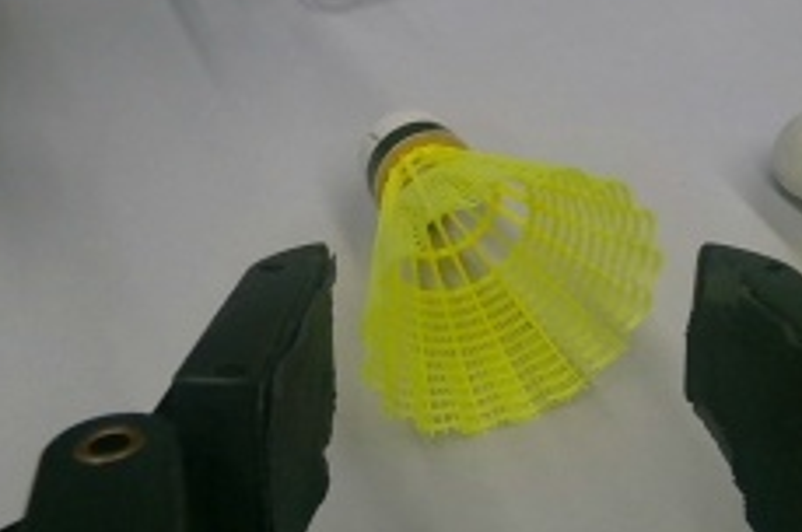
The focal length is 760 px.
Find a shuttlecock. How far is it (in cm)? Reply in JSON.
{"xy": [502, 295], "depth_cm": 18.3}
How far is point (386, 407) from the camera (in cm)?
17.0
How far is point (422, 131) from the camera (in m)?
0.189
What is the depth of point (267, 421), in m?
0.069
